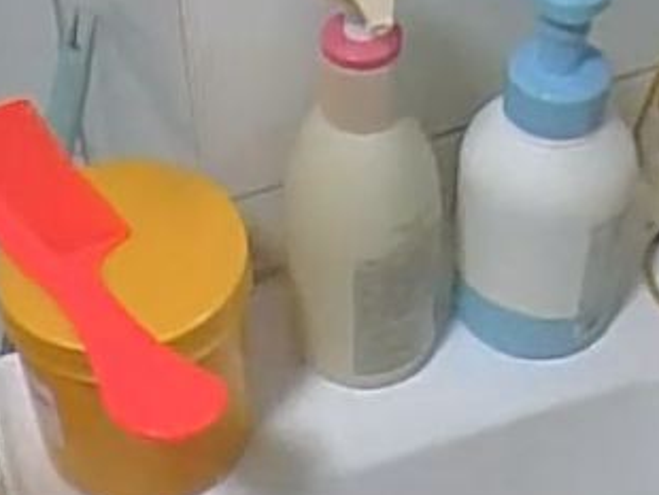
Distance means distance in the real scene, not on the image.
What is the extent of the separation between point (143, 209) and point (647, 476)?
0.290 m

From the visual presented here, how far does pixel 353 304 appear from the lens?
677mm

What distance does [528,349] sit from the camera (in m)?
0.740

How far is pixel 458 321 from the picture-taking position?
75.4cm

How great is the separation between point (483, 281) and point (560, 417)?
89 millimetres

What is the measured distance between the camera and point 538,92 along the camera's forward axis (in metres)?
0.644

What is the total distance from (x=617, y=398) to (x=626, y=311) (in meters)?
0.064

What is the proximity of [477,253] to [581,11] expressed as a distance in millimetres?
125

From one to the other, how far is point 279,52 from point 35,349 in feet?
0.624

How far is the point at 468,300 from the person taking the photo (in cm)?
72.0

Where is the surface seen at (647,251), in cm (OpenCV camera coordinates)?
(17.2, 0.2, 79.2)

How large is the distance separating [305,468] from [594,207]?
0.598 ft

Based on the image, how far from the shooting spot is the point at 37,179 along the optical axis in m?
0.642

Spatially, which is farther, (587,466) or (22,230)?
(587,466)

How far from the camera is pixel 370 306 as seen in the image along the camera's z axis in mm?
679

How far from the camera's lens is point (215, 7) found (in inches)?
26.42

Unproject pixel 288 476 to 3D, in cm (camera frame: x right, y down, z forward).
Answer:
(-2.0, 11.0, 68.5)

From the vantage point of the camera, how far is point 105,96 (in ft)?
2.869

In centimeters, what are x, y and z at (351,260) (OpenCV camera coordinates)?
(1.0, 0.6, 65.5)
